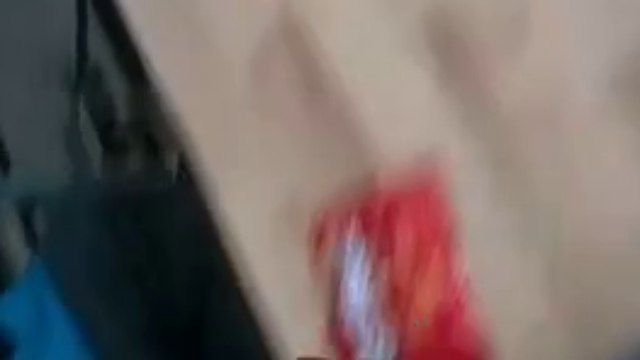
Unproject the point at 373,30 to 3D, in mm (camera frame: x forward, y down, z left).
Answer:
(325, -59, -21)

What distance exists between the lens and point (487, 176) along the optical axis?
0.289 metres

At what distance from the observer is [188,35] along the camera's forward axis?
15.98 inches

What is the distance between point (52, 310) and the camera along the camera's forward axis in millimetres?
847

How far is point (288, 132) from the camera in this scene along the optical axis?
1.172 feet

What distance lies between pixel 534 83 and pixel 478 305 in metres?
0.081

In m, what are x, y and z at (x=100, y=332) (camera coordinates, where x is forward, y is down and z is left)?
(0.814, 0.162, 0.233)

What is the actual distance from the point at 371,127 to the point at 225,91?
0.093 m

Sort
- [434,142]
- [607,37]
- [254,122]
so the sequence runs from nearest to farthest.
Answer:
[607,37]
[434,142]
[254,122]

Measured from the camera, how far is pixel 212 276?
15.24 inches

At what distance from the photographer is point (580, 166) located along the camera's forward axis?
0.267 metres

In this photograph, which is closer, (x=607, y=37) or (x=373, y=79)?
(x=607, y=37)

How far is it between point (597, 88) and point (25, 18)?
15.40 inches

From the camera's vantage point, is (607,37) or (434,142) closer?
(607,37)

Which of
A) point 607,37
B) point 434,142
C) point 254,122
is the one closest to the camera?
point 607,37

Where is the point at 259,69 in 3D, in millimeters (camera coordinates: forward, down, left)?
(371, -50, 29)

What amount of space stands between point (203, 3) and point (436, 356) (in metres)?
0.211

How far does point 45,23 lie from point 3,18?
0.200ft

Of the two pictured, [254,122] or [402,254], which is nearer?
[402,254]

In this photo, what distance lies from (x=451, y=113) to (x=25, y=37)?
337 mm

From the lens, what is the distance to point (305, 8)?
1.150 ft

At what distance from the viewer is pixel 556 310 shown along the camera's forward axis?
0.888 feet

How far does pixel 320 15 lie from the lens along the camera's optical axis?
0.345 meters
